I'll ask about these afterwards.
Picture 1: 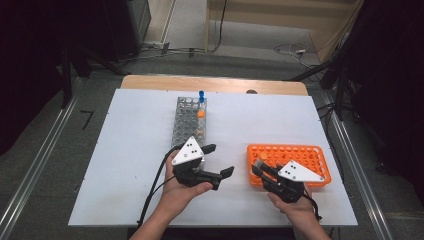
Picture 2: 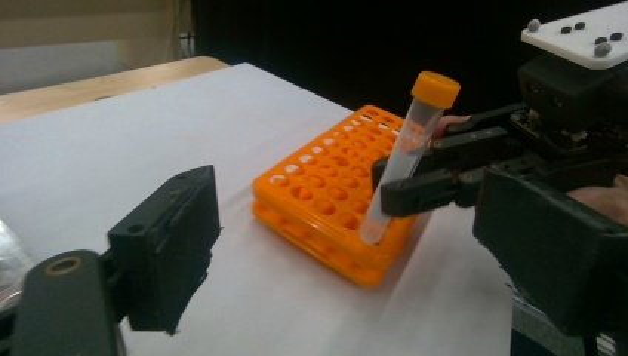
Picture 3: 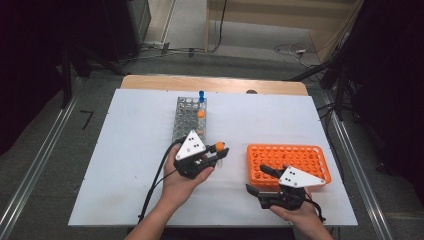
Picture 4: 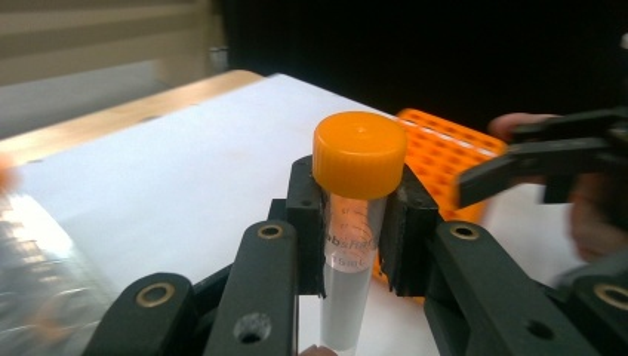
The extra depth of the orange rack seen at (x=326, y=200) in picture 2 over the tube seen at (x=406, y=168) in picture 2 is 8.2 cm.
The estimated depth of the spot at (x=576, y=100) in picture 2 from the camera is 16.4 cm.
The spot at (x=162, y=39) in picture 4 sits 156.9 cm from the camera.
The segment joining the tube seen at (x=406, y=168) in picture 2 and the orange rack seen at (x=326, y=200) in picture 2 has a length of 9.5 cm.
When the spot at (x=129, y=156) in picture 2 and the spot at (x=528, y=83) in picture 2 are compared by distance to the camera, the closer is the spot at (x=528, y=83) in picture 2.
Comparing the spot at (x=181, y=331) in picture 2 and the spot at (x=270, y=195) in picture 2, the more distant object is the spot at (x=270, y=195) in picture 2.
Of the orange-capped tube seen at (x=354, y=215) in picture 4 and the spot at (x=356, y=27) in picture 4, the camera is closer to the orange-capped tube seen at (x=354, y=215) in picture 4.
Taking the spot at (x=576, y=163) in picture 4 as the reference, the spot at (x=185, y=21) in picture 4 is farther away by 143.5 cm.
